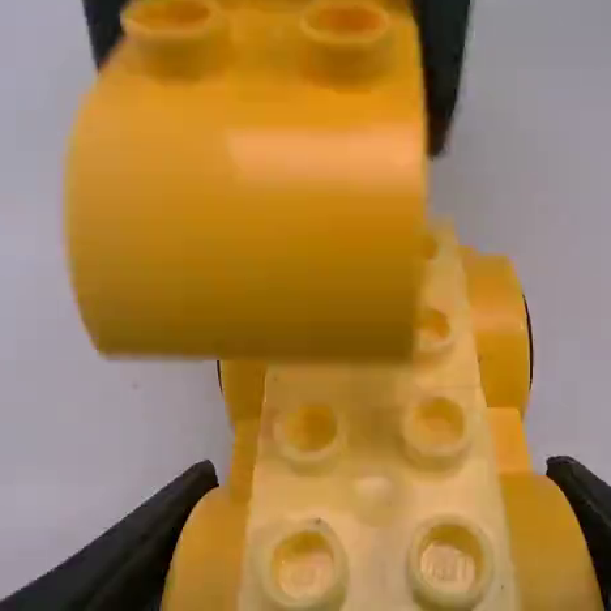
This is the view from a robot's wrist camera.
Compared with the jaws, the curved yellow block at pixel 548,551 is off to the right.
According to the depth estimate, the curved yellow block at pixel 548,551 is 6.5 cm from the camera.
